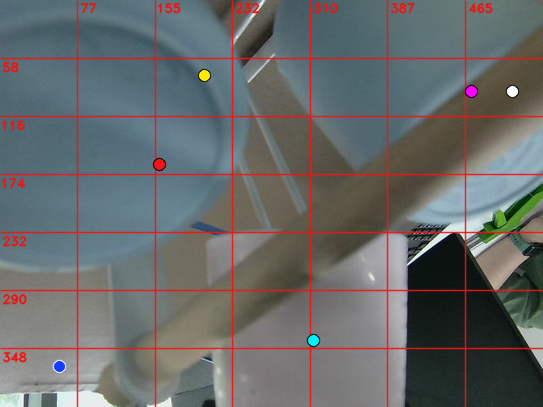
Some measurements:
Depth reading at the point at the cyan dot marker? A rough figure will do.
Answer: 100 mm
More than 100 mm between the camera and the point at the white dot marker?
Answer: No
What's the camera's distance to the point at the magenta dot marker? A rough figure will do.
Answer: 65 mm
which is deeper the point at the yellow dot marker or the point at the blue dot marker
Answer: The point at the blue dot marker
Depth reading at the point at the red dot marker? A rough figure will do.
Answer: 70 mm
